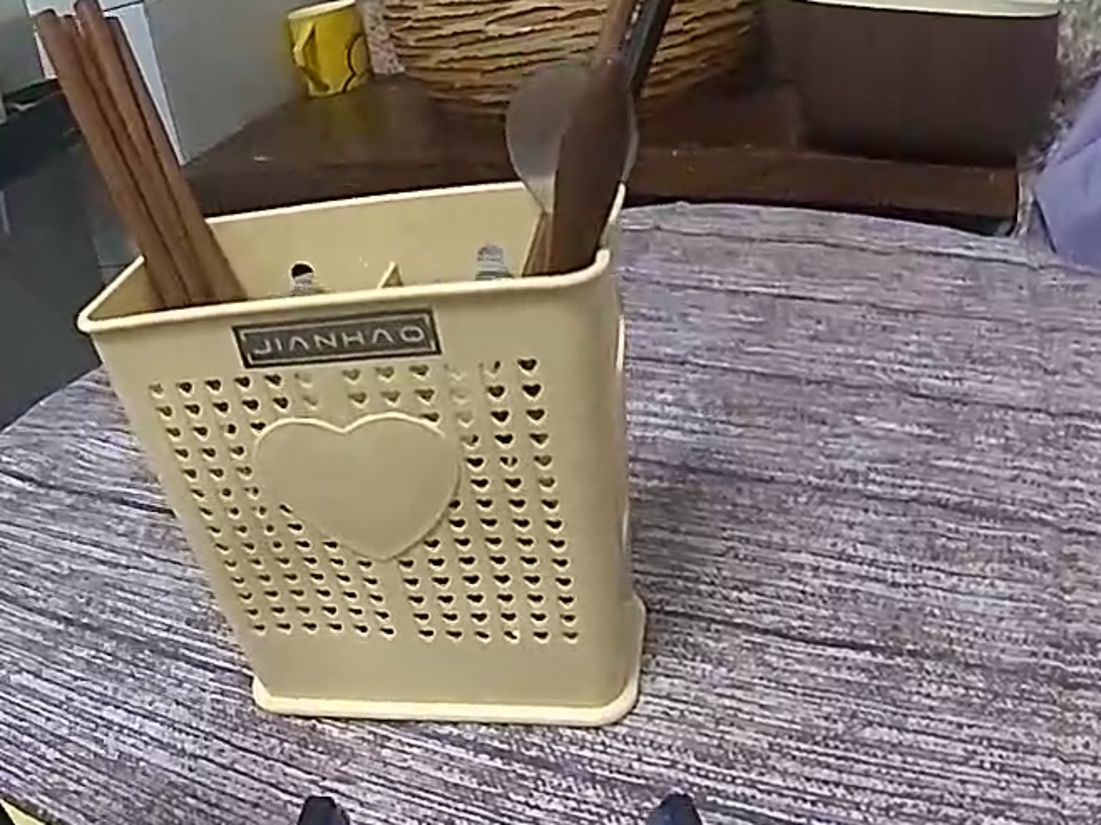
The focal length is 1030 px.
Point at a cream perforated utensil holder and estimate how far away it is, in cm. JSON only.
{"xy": [389, 462], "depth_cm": 26.9}
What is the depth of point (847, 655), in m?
0.328
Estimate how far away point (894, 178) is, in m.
0.699
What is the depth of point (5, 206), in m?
0.880
